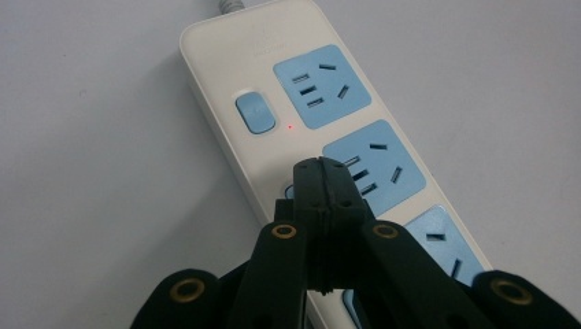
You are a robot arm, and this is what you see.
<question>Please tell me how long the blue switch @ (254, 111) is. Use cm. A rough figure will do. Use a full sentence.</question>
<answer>Measured end to end, the blue switch @ (254, 111) is approximately 2 centimeters.</answer>
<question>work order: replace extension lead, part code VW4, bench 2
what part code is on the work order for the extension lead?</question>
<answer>the part code is VW4.</answer>
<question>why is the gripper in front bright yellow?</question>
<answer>it isn't yellow, the gripper is black or very dark.</answer>
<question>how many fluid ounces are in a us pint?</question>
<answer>there are 16 us fluid ounces in a us pint.</answer>
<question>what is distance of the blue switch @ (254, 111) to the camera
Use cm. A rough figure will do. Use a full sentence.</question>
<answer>The distance between the camera and the blue switch @ (254, 111) comes out to 12 centimeters.</answer>
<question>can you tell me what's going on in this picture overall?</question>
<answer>a white power strip with blue socket panels is lying at an angle on a plain pale grey surface. a dark gripper with brass-coloured rings at its joints reaches in from the bottom and covers part of the strip.</answer>
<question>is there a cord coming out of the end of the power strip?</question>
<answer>yes, a bit of grey cord shows at the top end.</answer>
